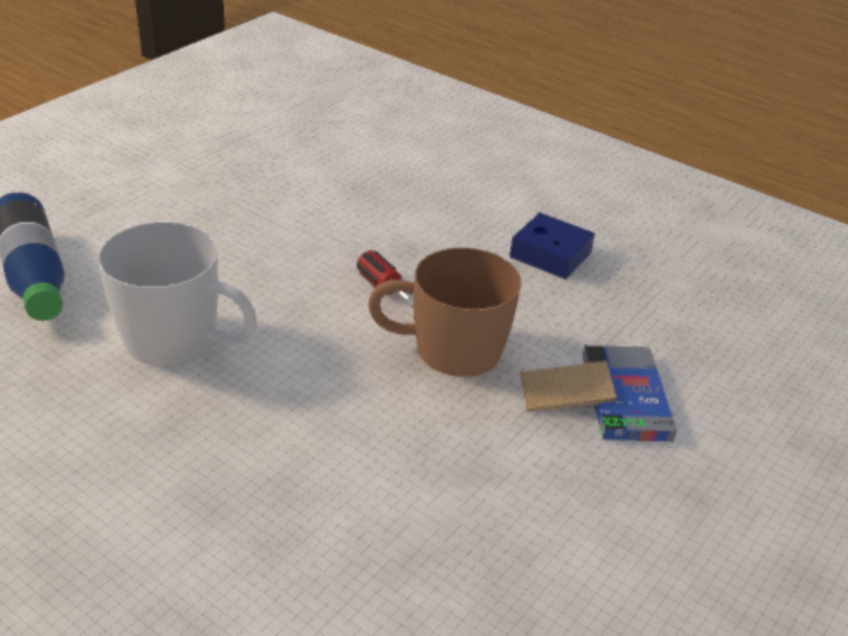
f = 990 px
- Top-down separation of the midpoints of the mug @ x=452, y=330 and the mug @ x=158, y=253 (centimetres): 24.6
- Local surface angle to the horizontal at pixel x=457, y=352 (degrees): 83
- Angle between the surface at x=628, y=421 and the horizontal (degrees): 2
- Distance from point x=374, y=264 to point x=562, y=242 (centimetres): 18.3
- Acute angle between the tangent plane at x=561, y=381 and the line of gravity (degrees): 78
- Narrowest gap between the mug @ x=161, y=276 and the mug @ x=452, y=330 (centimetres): 9.4
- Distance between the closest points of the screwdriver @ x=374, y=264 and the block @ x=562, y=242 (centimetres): 12.0
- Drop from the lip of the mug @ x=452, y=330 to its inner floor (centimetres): 7.1
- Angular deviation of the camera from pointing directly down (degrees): 52
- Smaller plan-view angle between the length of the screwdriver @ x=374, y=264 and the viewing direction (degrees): 39
